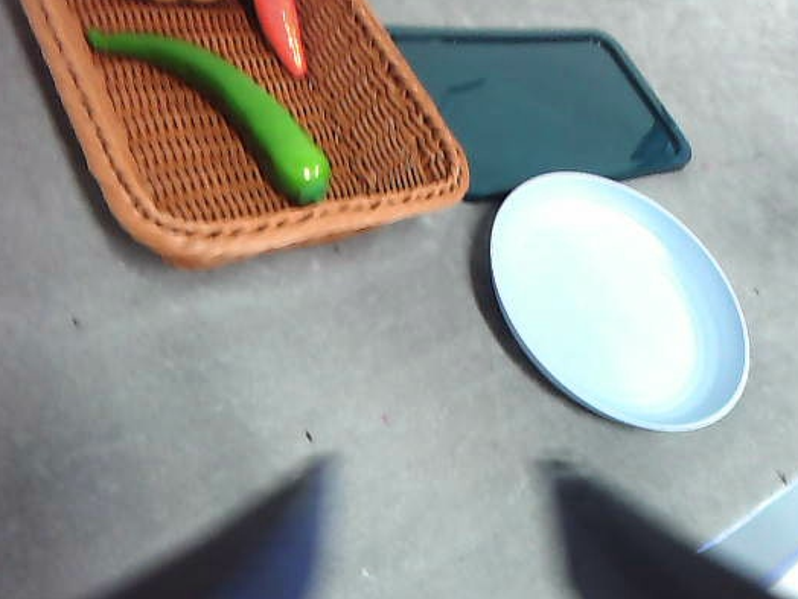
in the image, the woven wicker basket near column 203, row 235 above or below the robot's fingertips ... Above.
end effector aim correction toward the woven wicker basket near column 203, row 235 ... Left by 0.106 meters; up by 0.005 meters.
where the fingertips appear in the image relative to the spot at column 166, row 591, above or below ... Above.
